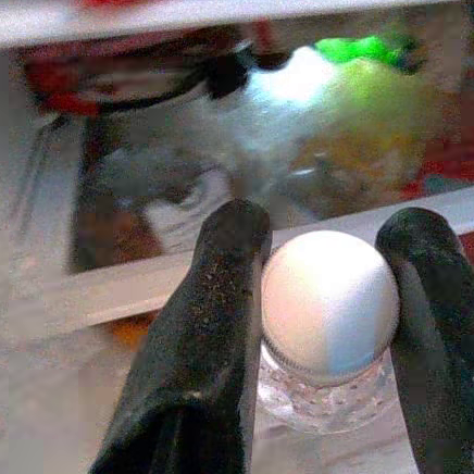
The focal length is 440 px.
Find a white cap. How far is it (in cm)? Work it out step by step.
Pixel: (328, 299)
Edges: (330, 232), (330, 384)
Size in the image = 384 - 232 = 152 px
True size ≈ 2.9 cm
Depth = focal length · true size / size in the image = 440 · 2.9 / 152 = 8.4 cm
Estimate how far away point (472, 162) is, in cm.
38.7
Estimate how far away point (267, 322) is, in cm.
8.2
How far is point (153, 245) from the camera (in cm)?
30.4
